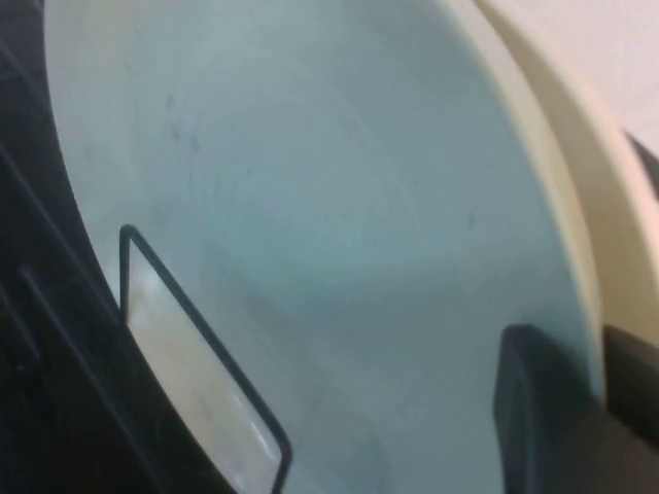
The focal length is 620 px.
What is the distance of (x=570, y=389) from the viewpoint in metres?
0.089

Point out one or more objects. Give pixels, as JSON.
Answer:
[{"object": "teal plate", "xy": [309, 226]}]

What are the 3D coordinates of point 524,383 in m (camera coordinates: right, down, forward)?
(0.032, 0.020, 0.098)

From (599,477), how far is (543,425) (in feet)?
0.048

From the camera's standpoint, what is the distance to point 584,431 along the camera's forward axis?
0.078 metres

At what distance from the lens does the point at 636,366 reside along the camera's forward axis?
0.095m

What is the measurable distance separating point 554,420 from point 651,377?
0.068ft

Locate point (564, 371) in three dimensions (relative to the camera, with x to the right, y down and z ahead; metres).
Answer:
(0.037, 0.018, 0.095)

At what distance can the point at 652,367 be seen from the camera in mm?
94

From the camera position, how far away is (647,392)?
91 millimetres

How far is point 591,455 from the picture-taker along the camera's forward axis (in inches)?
2.85

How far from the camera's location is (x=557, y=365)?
96 millimetres

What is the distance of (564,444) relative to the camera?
2.96 inches

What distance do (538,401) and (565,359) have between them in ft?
0.045
